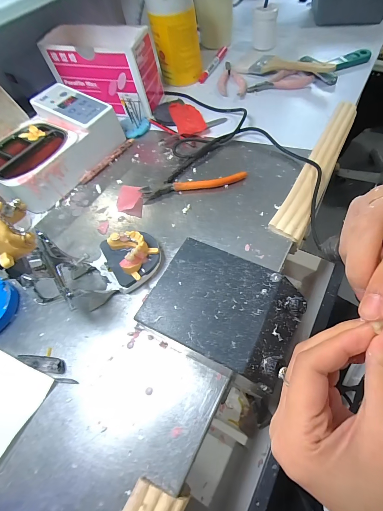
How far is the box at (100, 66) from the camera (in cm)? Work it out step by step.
Edges: (50, 71), (161, 71)
Real size parallel to the image plane ≈ 19.1 cm
Size in the image = 161 - 50 = 111 px
Focal length ≈ 260 px
Distance = focal length × real size / size in the image = 260 × 19.1 / 111 = 44.7 cm
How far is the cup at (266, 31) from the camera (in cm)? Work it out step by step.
Edges: (269, 4), (265, 51)
Real size parallel to the image plane ≈ 10.4 cm
Size in the image = √((269 - 265)² + (51 - 4)²) = 47 px
Distance = focal length × real size / size in the image = 260 × 10.4 / 47 = 57.5 cm
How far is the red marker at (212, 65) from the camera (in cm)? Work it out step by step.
Edges: (226, 46), (200, 83)
Real size parallel to the image plane ≈ 9.5 cm
Size in the image = √((226 - 200)² + (83 - 46)²) = 45 px
Distance = focal length × real size / size in the image = 260 × 9.5 / 45 = 54.9 cm
